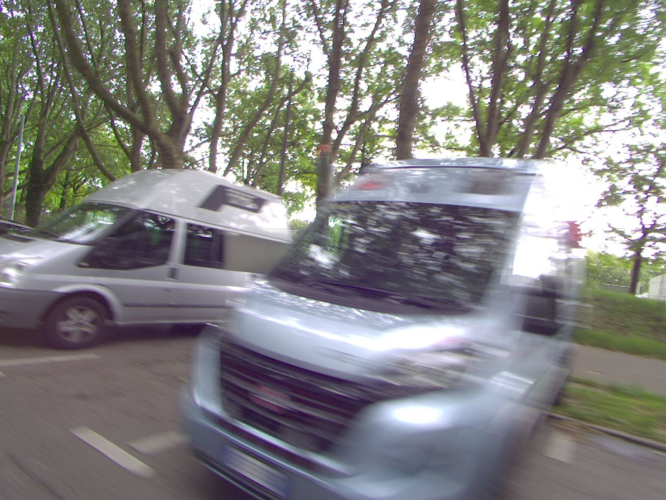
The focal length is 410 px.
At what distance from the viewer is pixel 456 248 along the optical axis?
6.94 meters

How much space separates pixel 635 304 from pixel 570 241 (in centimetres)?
1342

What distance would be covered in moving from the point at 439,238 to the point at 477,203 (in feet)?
10.4

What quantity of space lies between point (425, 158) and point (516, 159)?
889mm

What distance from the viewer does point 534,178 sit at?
3.08 metres

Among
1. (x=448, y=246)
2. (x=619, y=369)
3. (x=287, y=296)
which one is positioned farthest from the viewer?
(x=619, y=369)

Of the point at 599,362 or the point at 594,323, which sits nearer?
the point at 599,362

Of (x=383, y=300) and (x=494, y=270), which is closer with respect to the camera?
(x=383, y=300)

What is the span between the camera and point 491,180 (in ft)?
10.4

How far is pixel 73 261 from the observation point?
17.3 ft

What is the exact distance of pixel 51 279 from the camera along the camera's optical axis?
16.7 feet

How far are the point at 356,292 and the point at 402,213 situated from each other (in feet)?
2.85

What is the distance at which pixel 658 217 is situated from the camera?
74.5 feet

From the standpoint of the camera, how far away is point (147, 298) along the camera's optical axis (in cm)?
597

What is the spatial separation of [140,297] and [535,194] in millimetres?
5225

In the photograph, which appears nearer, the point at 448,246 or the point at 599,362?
the point at 448,246

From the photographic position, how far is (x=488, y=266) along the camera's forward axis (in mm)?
3538

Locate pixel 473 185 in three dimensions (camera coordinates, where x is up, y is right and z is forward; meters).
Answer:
(0.47, 1.07, 3.04)

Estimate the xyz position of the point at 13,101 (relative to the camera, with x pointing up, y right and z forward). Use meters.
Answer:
(12.44, -27.81, 38.21)

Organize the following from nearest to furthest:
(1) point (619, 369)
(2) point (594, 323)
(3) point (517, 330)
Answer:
(3) point (517, 330)
(1) point (619, 369)
(2) point (594, 323)

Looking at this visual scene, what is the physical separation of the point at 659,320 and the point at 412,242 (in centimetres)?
1162

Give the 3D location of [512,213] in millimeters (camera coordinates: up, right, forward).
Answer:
(242, 1217, 2712)

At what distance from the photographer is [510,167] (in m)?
3.25
